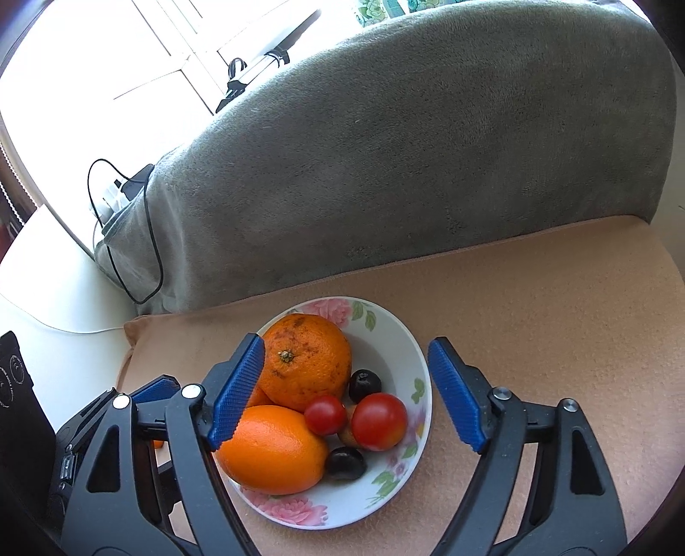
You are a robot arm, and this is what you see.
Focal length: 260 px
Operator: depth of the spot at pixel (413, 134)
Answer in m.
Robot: approximately 0.136 m
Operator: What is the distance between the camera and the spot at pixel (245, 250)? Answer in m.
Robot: approximately 0.224 m
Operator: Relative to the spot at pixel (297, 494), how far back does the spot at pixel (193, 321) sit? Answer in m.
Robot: approximately 0.228 m
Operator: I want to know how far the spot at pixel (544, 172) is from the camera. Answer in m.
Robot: approximately 0.131 m
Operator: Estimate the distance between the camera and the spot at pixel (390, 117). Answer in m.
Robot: approximately 0.130 m
